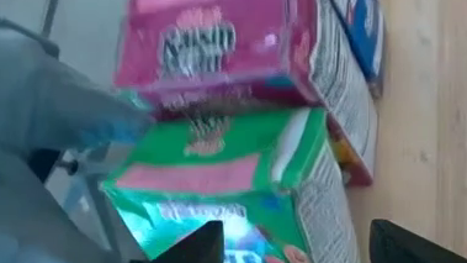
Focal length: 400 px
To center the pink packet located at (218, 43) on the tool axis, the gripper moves 2.2 centimeters left and 4.8 centimeters up.
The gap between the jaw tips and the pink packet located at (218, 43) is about 6.3 centimeters.
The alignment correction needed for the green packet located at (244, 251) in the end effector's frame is 1.4 centimeters left and 1.5 centimeters down.
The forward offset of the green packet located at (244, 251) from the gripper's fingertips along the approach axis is 1.5 centimeters.
